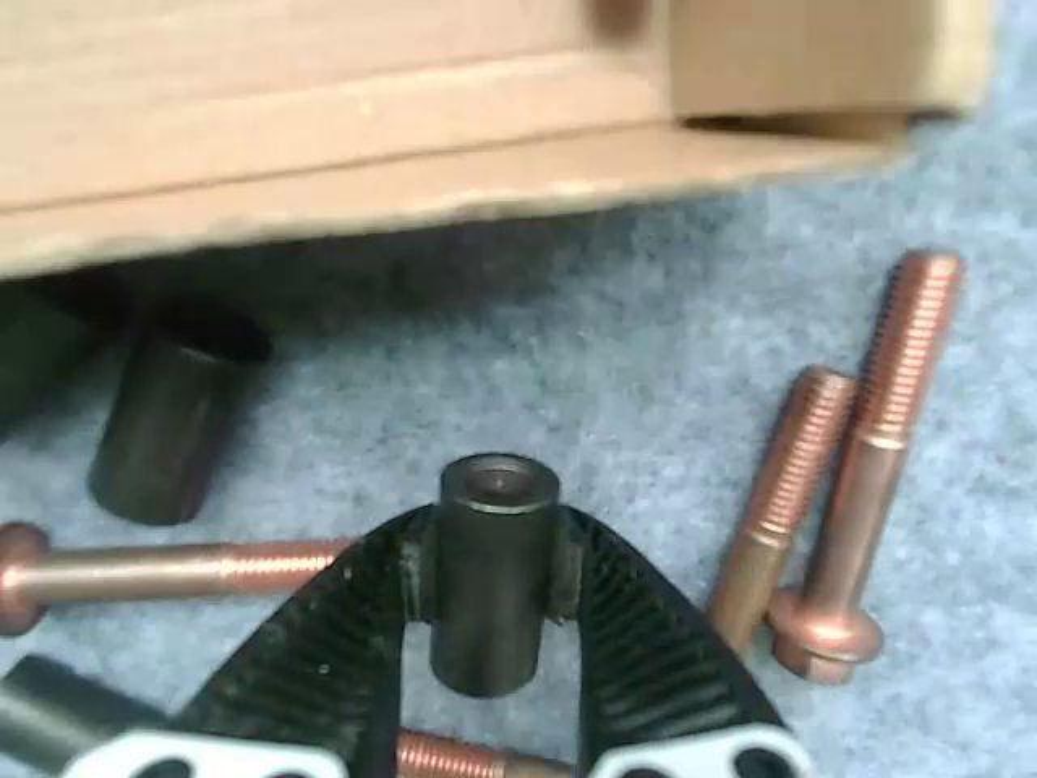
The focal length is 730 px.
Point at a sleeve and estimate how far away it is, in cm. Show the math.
Position in the image: (491, 623)
Edges: (491, 695), (501, 454)
Apparent span = sqrt((501 - 491)^2 + (695 - 454)^2) = 241 px
Real span: about 4.0 cm
Distance = focal length * real span / apparent span = 730 * 4.0 / 241 = 12.1 cm
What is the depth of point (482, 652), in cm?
11.5
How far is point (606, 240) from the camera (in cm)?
10.9
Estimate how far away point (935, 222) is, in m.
0.108
